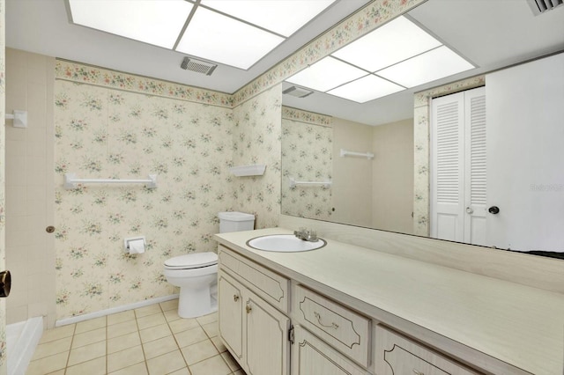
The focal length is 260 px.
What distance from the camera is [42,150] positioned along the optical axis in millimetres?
2049

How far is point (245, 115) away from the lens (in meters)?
2.72

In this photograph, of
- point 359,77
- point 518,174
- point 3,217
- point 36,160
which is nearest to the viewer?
point 3,217

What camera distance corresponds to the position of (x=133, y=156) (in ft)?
7.95

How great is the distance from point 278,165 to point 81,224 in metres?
1.74

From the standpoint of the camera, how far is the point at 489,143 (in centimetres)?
103

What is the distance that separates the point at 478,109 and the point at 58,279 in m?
3.03

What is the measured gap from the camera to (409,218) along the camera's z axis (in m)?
1.29

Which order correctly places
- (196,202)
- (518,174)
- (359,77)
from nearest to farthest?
(518,174) → (359,77) → (196,202)

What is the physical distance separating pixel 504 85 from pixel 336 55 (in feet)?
3.21

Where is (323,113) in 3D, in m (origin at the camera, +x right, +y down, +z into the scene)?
(0.29, -0.52, 1.84)

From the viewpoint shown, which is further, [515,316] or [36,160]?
[36,160]

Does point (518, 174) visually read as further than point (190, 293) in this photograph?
No

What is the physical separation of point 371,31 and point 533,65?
797mm

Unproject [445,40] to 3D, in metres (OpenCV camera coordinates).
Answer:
(0.76, -0.68, 1.21)

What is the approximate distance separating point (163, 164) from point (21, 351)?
1.64 meters

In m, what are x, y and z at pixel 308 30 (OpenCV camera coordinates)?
(0.18, -1.03, 1.72)

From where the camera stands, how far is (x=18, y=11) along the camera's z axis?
1.52 meters

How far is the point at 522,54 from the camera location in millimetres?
965

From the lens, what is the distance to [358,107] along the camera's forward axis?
1602 millimetres

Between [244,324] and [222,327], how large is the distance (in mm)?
388

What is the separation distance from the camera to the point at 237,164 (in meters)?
2.87

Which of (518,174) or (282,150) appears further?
(282,150)
